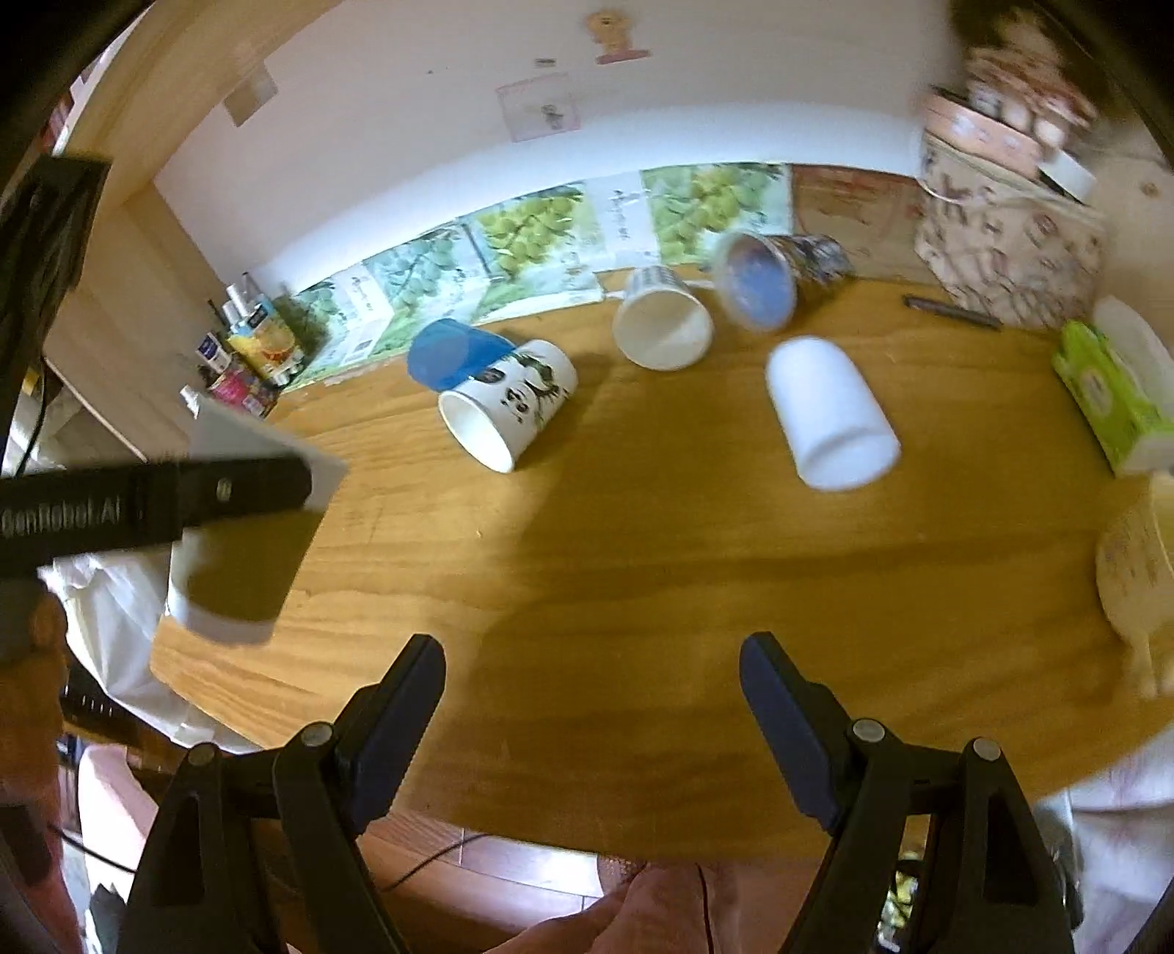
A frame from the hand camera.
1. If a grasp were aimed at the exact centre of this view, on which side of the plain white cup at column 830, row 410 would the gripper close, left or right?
left
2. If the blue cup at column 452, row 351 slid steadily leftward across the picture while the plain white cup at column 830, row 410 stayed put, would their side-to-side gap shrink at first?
no
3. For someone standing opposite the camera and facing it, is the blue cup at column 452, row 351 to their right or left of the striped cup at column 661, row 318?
right
